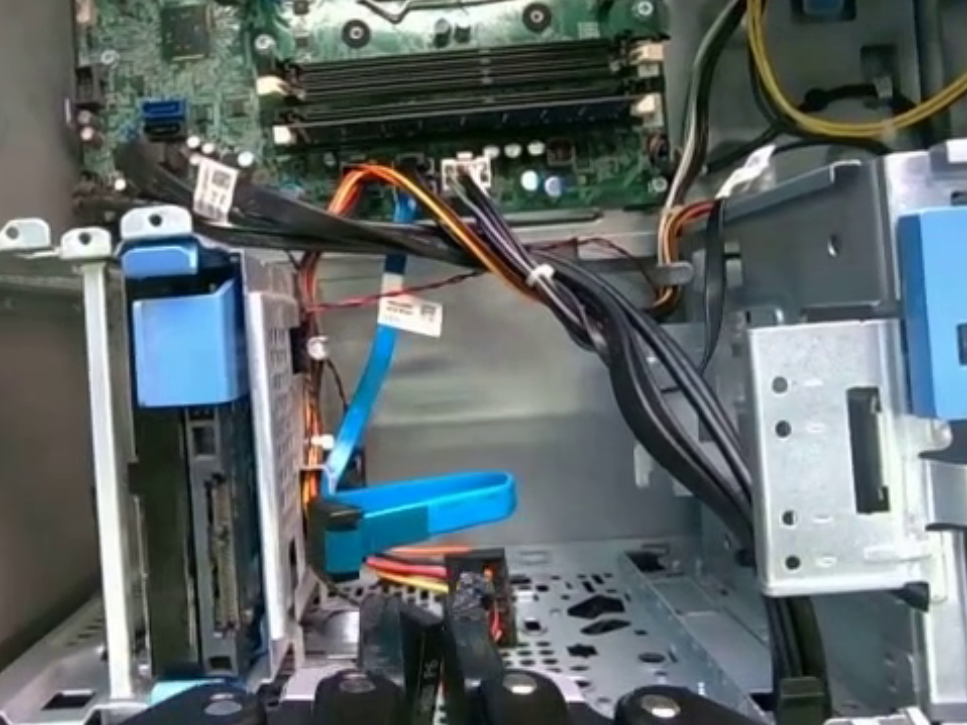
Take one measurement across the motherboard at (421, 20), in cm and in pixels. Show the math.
True size ≈ 24.3 cm
Edges: (75, 20), (663, 20)
Apparent size = 663 − 75 = 588 px
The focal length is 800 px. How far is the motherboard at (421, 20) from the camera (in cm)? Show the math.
Distance = focal length × true size / apparent size = 800 × 24.3 / 588 = 33.1 cm
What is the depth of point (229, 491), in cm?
20.0
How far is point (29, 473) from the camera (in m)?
0.279
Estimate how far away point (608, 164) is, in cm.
32.6
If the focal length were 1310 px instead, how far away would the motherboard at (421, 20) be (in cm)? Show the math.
Distance = focal length × true size / apparent size = 1310 × 24.3 / 588 = 54.1 cm
